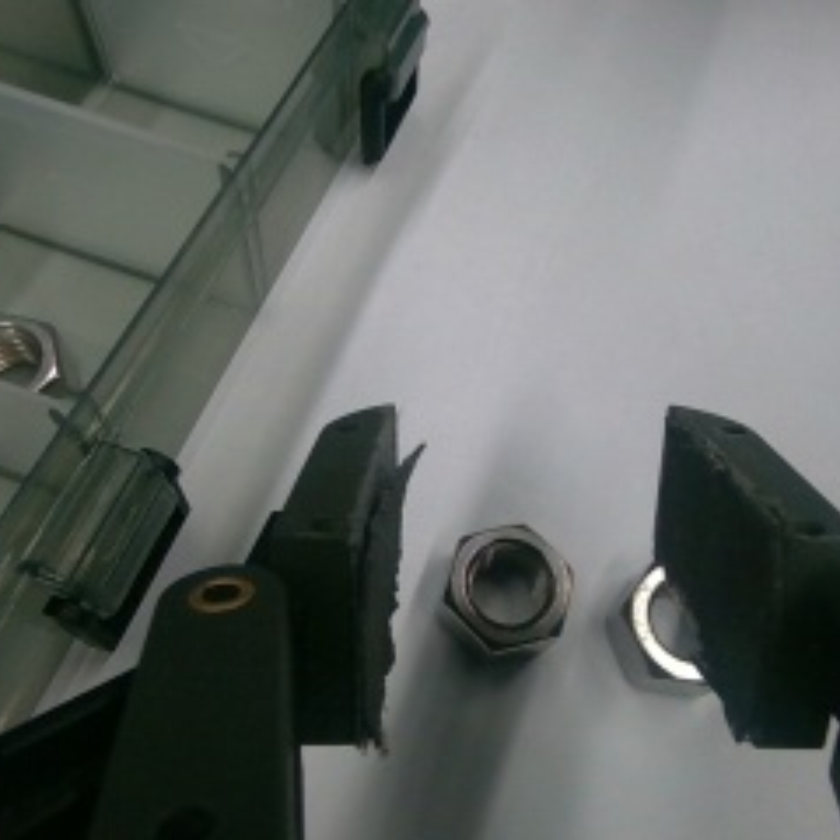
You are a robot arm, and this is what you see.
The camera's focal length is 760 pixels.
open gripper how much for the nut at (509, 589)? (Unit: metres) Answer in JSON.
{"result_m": 0.020}
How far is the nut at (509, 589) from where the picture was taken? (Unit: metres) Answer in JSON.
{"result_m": 0.137}
